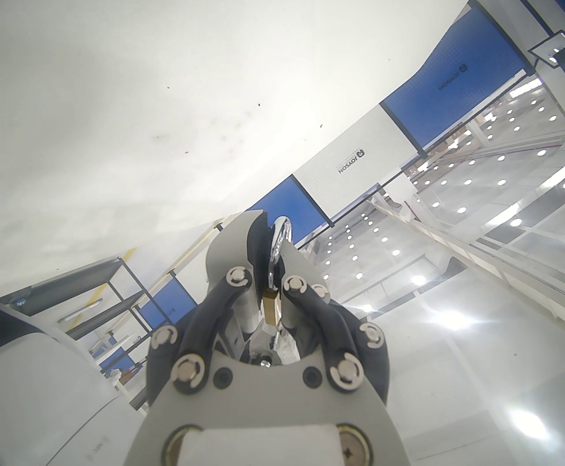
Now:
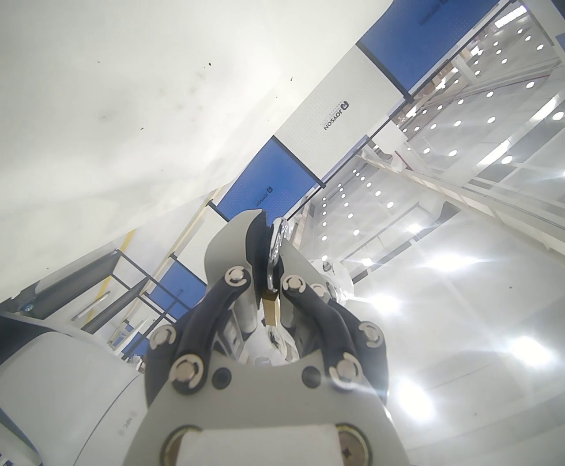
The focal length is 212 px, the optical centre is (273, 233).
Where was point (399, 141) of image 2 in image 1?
[409, 193]
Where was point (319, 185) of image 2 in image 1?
[328, 224]
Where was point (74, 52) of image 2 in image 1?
[150, 75]
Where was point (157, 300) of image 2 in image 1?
[147, 316]
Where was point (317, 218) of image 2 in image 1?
[321, 256]
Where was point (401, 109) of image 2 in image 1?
[413, 163]
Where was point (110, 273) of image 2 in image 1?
[107, 281]
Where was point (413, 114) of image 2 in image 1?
[424, 168]
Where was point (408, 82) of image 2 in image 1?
[422, 139]
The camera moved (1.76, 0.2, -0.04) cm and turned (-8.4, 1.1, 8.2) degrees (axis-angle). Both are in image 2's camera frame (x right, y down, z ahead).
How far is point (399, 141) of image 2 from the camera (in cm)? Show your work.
Match in image 1: (409, 193)
Lens distortion: small
Without the rotation = (409, 193) rotated by (8.4, -1.1, -8.2) degrees = (400, 141)
Parallax in x = 400 - 399 = 1 px, too small to triangulate
Depth: about 487.8 cm
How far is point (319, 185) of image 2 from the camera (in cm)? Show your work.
Match in image 1: (328, 224)
Lens distortion: small
Without the rotation = (328, 224) rotated by (8.4, -1.1, -8.2) degrees = (321, 185)
Parallax in x = 321 - 319 = 2 px, too small to triangulate
Depth: about 315.0 cm
